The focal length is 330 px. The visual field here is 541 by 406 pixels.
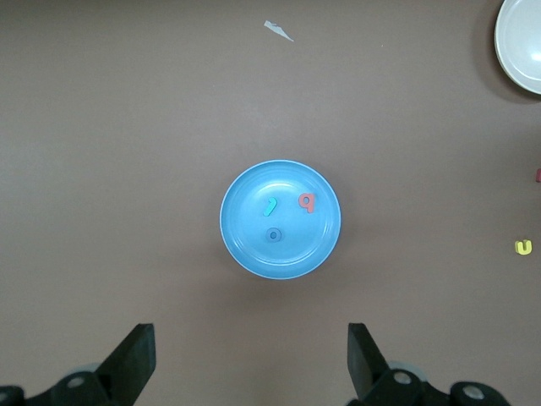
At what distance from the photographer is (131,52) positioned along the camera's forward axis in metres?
0.529

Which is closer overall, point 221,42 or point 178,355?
point 221,42

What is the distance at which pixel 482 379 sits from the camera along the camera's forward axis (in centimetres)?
58.9

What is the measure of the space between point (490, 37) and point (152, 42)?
54.9cm

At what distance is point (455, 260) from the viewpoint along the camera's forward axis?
567 millimetres

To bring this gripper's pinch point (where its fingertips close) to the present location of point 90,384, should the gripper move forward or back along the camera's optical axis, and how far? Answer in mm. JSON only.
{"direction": "back", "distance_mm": 62}

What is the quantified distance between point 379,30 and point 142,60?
0.389 meters

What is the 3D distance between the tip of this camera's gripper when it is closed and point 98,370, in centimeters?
7.2

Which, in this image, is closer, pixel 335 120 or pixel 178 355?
pixel 335 120

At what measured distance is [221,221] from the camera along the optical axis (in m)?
0.533

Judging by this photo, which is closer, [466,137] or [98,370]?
[98,370]

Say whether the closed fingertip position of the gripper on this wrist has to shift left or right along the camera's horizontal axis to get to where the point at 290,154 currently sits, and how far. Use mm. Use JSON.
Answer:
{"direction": "right", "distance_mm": 39}

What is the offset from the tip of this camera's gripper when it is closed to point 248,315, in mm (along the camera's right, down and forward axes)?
(-32, 130, 413)

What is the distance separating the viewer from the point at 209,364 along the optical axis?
58.7 cm

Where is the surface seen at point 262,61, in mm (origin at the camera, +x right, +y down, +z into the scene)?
(-17, -236, 531)

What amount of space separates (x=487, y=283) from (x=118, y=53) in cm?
73.8

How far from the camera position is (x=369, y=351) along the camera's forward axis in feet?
0.400

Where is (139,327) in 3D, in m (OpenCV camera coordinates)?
(-0.059, 0.054, 0.144)

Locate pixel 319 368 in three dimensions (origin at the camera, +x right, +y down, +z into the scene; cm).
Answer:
(8.4, 29.1, 58.7)

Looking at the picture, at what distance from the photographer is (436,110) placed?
0.540 metres

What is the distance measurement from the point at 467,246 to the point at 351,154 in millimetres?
261

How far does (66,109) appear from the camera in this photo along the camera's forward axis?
0.539 meters

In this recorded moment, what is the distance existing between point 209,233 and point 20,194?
328mm

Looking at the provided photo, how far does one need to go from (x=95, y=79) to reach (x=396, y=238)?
569mm

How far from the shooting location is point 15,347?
582 mm
